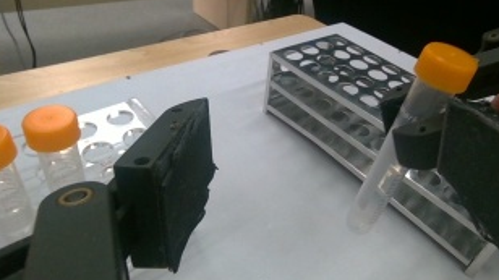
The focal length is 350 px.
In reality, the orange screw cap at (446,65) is 2 centimeters wide.
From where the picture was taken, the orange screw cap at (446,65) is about 13 centimeters away.
